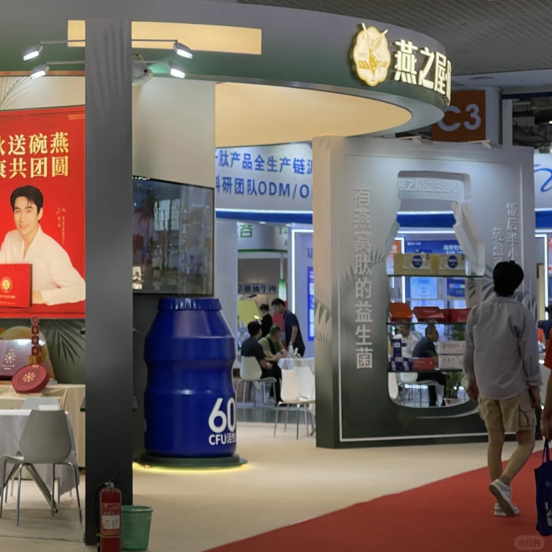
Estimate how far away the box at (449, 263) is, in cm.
1824.6
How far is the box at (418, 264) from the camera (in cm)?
1804.1
